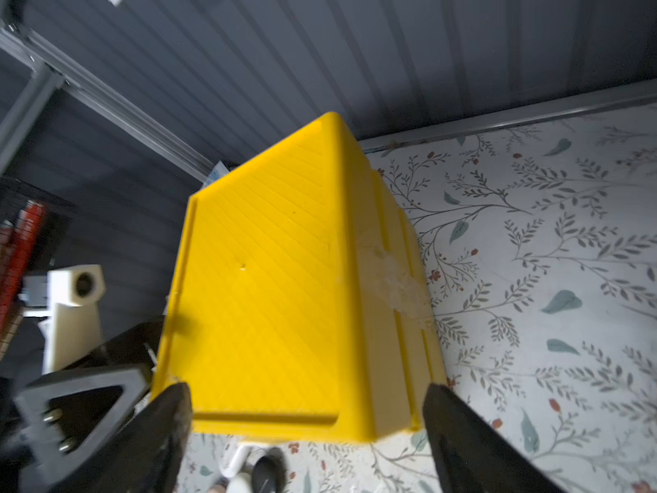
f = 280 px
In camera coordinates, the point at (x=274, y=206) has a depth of 21.2 cm.
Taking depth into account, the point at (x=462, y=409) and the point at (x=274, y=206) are 17.0 cm apart.
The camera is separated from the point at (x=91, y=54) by 47.0 cm.
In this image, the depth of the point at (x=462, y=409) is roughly 8.1 cm.
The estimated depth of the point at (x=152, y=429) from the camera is 7.1 cm.
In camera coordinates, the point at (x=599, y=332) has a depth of 26.5 cm.
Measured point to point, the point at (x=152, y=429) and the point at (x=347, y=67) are 42.0 cm apart.
